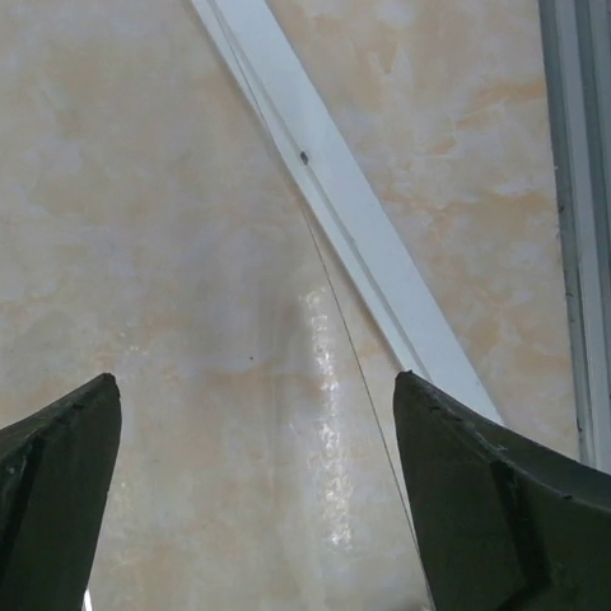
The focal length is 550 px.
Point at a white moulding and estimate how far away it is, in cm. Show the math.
Pixel: (261, 60)
Edge pixels: (321, 226), (374, 196)
Span in pixels = √((374 − 321)² + (226 − 196)²) = 61 px
Real span ≈ 2.4 cm
Depth = focal length × real span ÷ span in pixels = 550 × 2.4 ÷ 61 = 21.6 cm
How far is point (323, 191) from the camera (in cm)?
21.9
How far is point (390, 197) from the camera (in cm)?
24.6
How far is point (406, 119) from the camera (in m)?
0.245
